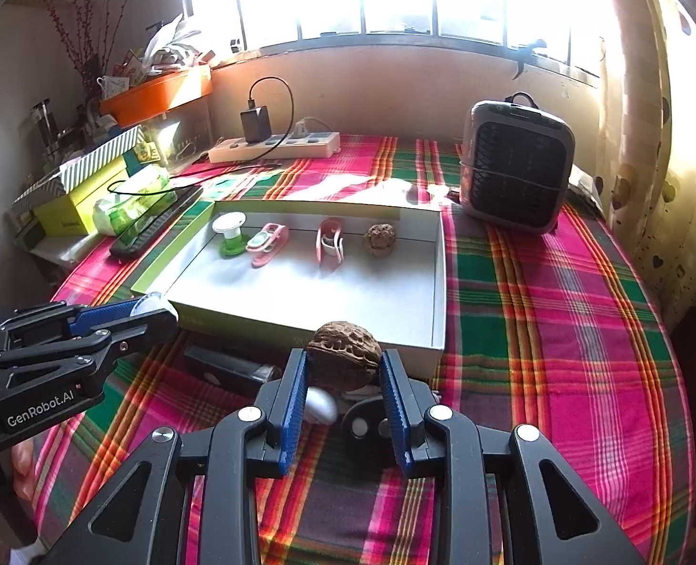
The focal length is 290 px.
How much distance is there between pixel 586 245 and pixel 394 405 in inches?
13.22

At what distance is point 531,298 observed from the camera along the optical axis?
0.701ft

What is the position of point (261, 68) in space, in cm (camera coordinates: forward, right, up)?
(50.0, -18.6, 47.3)

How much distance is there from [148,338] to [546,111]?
2.185ft

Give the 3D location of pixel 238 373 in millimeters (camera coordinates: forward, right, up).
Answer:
(155, -63, -53)

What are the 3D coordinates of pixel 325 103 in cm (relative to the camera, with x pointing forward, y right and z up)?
(53.2, -4.4, 37.7)

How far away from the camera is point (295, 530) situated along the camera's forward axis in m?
0.111

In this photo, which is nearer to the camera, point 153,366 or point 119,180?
point 153,366

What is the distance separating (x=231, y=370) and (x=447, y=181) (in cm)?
35.5

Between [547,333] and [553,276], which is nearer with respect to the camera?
[547,333]

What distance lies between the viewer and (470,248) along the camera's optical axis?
0.263 metres

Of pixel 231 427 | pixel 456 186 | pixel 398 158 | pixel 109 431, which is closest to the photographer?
pixel 231 427

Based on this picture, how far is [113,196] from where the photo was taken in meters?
0.325

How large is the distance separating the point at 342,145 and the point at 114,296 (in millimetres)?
439

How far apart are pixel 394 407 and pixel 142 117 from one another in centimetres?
66.4

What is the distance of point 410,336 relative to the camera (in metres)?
0.196

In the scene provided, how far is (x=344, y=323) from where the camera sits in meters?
0.120

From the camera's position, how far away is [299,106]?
1.802 feet

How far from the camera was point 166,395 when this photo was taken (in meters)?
0.169

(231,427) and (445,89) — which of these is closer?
(231,427)

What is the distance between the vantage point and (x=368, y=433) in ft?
0.449

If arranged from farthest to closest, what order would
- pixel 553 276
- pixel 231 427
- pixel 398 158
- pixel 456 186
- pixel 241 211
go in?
pixel 398 158
pixel 456 186
pixel 241 211
pixel 553 276
pixel 231 427

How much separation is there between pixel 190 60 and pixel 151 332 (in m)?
0.612
